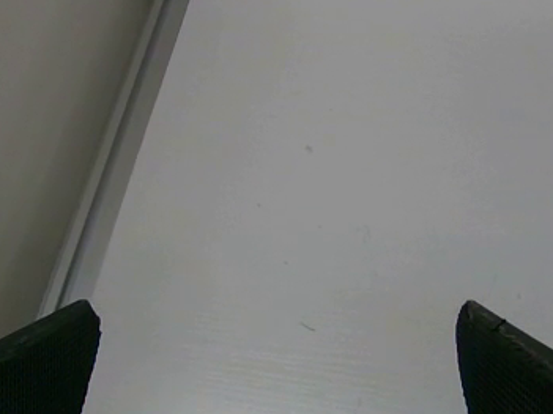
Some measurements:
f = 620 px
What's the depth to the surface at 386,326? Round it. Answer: 46 centimeters.
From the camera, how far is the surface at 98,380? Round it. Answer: 46 centimeters, roughly.
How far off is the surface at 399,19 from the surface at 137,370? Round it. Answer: My estimate is 43 centimeters.
